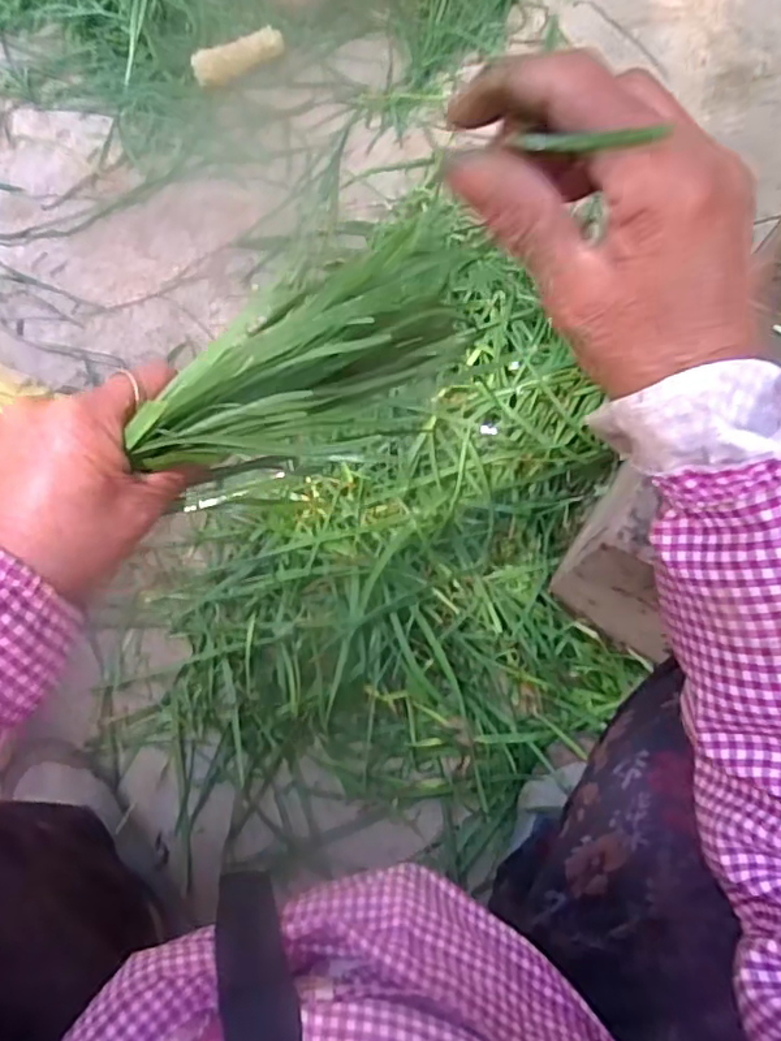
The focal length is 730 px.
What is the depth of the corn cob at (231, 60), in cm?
93.6
